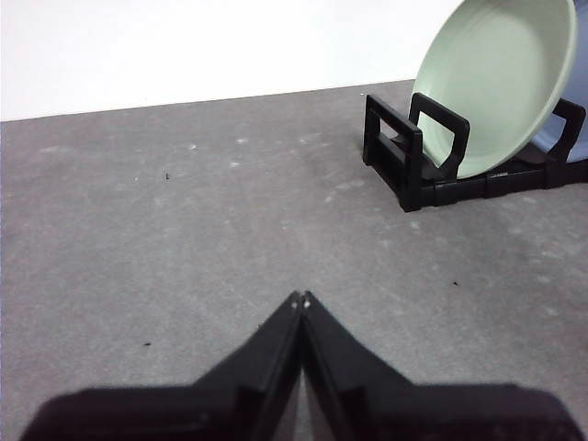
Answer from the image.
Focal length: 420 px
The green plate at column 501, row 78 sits 39.7 cm from the camera.
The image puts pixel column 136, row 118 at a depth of 62.4 cm.
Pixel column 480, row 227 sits 36.3 cm from the camera.
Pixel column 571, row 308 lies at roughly 27.9 cm from the camera.
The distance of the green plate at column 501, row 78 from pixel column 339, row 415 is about 40.8 cm.
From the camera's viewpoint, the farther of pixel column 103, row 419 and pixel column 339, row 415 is pixel column 339, row 415.
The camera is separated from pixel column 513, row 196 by 40.6 cm.
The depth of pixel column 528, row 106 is 35.9 cm.
